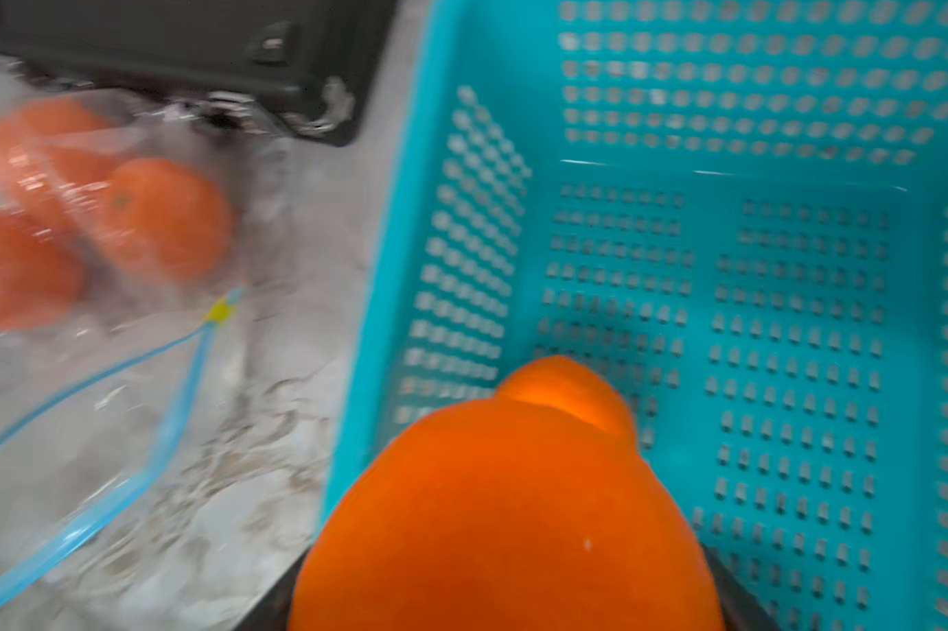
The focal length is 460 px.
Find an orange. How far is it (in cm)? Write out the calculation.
Pixel: (161, 231)
Edge pixels: (132, 274), (193, 172)
Apparent span = √((193 − 132)² + (274 − 172)²) = 119 px
Physical span ≈ 7.0 cm
Depth = focal length × physical span ÷ apparent span = 460 × 7.0 ÷ 119 = 27.1 cm
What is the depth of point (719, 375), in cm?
23.3
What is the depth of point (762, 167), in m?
0.24
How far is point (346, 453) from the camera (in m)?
0.16
